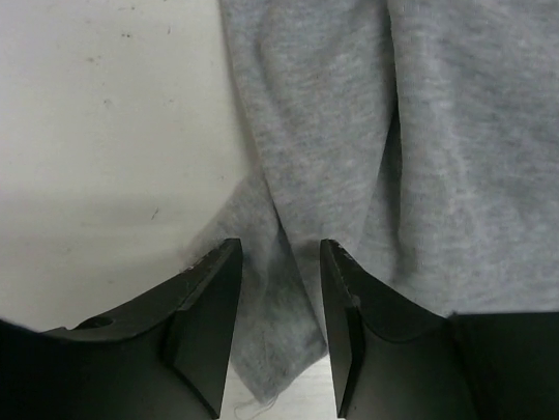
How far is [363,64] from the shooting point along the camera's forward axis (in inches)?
6.10

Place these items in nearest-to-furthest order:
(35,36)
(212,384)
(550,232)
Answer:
(212,384), (35,36), (550,232)

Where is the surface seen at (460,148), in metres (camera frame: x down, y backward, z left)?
(-0.026, -0.167, -0.076)

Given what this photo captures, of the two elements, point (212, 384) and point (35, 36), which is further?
point (35, 36)

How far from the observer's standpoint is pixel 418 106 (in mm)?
155

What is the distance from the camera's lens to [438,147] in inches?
6.23

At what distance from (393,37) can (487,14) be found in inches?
1.60

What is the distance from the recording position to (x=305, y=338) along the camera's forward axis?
16.4 centimetres

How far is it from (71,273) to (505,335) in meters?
0.159

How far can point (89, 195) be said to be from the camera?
0.506 ft

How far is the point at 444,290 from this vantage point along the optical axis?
0.170m

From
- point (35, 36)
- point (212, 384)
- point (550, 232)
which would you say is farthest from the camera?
point (550, 232)

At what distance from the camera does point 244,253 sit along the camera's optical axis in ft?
0.524

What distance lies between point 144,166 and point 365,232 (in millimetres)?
93

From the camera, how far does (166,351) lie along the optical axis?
70 mm

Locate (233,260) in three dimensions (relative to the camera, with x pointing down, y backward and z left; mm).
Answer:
(17, -135, 15)

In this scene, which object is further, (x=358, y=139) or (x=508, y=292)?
(x=508, y=292)

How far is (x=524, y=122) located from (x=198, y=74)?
0.138m

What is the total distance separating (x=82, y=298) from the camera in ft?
0.518

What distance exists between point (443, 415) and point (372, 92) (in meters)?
0.137

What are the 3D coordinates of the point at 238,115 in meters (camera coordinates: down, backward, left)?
(-0.037, -0.158, 0.016)

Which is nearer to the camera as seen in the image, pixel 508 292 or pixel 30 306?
pixel 30 306

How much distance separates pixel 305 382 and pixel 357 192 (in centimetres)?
8.5
